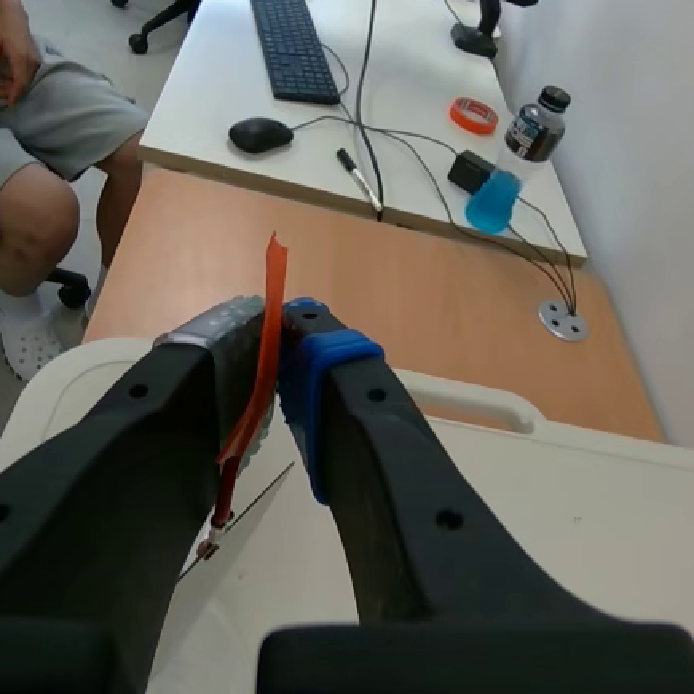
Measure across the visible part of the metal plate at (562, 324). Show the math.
Real span ≈ 7.5 cm
Edge pixels: (539, 306), (586, 335)
Span in pixels = √((586 - 539)² + (335 - 306)²) = 55 px
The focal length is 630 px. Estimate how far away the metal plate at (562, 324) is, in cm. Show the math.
Depth = focal length · real span / span in pixels = 630 · 7.5 / 55 = 85.9 cm
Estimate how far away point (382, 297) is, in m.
0.79
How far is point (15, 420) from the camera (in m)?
0.34
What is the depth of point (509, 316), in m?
0.83
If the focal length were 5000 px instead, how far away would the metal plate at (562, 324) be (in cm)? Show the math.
Depth = focal length · real span / span in pixels = 5000 · 7.5 / 55 = 681.8 cm
